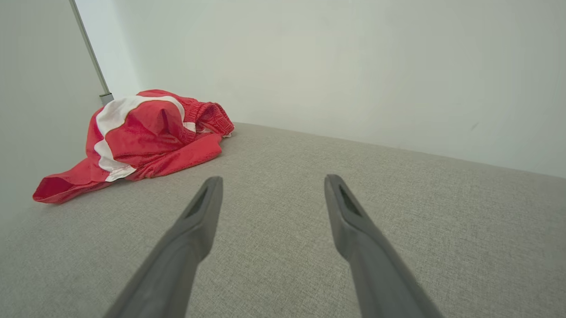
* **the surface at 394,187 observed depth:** 27.9 cm
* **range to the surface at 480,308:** 15.5 cm
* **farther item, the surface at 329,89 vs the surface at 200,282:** the surface at 329,89
